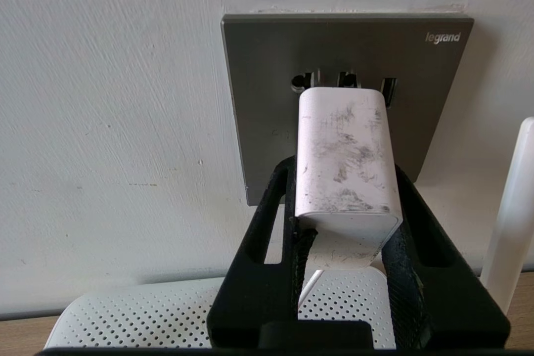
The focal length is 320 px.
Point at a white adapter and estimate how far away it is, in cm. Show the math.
Position in the image: (346, 163)
Edge pixels: (296, 183), (394, 169)
Size in the image = √((394 − 296)² + (183 − 169)²) = 99 px
Actual size ≈ 3.0 cm
Distance from the camera = focal length × actual size / size in the image = 320 × 3.0 / 99 = 9.7 cm
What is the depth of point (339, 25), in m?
0.11
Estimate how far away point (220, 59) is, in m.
0.12
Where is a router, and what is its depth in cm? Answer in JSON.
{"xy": [141, 306], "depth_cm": 20.0}
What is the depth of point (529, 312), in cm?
24.3
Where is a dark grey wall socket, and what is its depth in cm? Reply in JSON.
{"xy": [349, 45], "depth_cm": 11.5}
